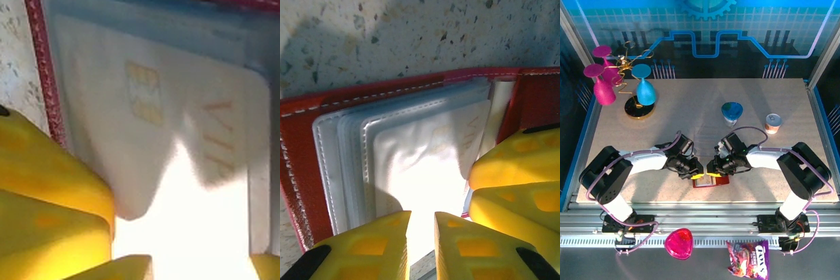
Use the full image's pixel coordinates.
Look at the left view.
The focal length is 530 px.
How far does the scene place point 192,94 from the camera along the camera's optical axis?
87mm

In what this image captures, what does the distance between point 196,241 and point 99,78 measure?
0.037 metres

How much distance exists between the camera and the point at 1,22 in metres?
0.164

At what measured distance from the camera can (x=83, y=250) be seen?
105mm

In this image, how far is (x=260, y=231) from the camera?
89 mm

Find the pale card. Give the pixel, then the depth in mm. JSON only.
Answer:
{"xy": [163, 118], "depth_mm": 96}

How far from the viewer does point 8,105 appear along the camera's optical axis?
19.0 cm

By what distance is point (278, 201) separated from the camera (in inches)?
3.29

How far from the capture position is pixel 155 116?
0.320 feet

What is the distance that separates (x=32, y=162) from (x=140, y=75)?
0.036m

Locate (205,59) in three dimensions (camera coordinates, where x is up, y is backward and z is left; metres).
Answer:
(0.013, -0.081, -0.010)

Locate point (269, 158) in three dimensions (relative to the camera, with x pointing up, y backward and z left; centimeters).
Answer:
(-0.3, -8.0, -2.0)

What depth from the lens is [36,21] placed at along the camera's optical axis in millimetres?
133
